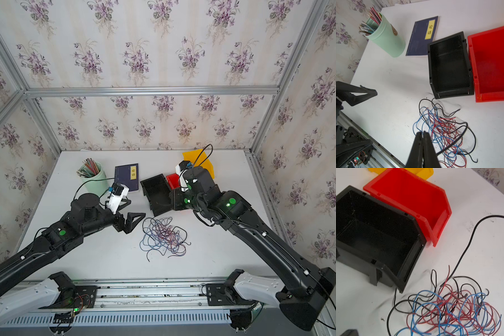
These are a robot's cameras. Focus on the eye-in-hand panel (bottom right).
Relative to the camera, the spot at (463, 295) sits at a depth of 34 centimetres.
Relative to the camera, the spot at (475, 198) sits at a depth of 52 centimetres.
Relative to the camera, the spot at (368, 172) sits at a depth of 47 centimetres.
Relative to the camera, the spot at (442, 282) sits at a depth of 34 centimetres.
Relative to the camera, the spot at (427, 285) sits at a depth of 33 centimetres.
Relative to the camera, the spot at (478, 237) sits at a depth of 43 centimetres.
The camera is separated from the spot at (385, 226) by 36 centimetres.
